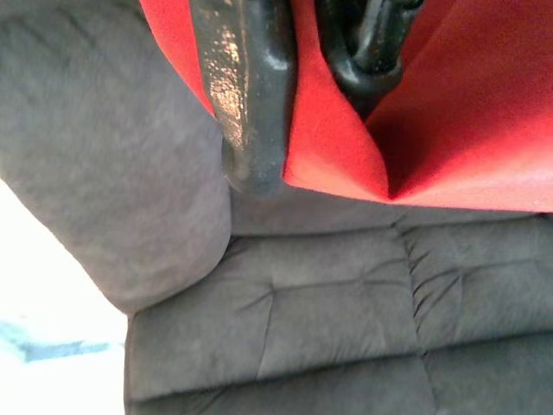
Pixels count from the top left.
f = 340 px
Q1. How far away from the viewer does pixel (23, 135) sit in inches? Tell me briefly.
A1. 12.6 inches from the camera.

Q2. please estimate depth for pixel (458, 173)
Answer in inches. Tell me briefly.
A2. Close to 2.5 inches.

Q3. how much behind pixel (320, 156) is pixel (409, 310)
Answer in inches. Answer in a sentence.
A3. It's 32.7 inches deeper.

Q4. What's the camera depth reading for pixel (489, 364) in inches? Tell me briefly.
A4. 34.3 inches or so.

Q5. what is distance of pixel (434, 191) to the camera
Answer in inches. Answer in a sentence.
A5. The camera is 2.6 inches from pixel (434, 191).

